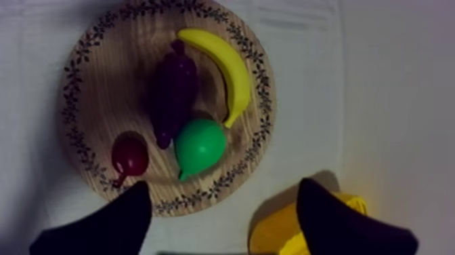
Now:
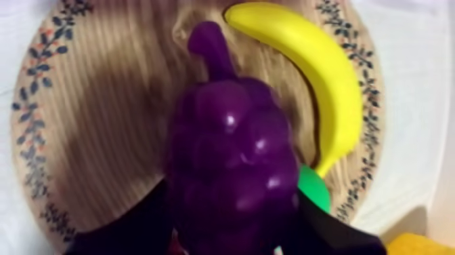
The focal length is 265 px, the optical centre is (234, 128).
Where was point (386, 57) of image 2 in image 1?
[277, 58]
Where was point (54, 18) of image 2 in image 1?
[94, 27]
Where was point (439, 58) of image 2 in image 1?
[329, 61]
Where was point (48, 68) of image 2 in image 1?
[87, 51]
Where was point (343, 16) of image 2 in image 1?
[243, 34]
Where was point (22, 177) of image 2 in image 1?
[61, 109]
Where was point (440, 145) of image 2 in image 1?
[337, 124]
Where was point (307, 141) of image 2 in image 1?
[221, 103]
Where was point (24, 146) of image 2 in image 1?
[67, 91]
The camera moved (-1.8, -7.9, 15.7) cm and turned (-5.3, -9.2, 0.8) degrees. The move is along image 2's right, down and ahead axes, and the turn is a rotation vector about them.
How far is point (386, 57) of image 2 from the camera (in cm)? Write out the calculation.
Match in image 1: (277, 58)
Lens distortion: too large to triangulate
Depth by eye ~ 21.7 cm
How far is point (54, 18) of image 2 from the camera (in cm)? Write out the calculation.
Match in image 1: (94, 27)
Lens distortion: too large to triangulate
Depth by eye ~ 12.3 cm
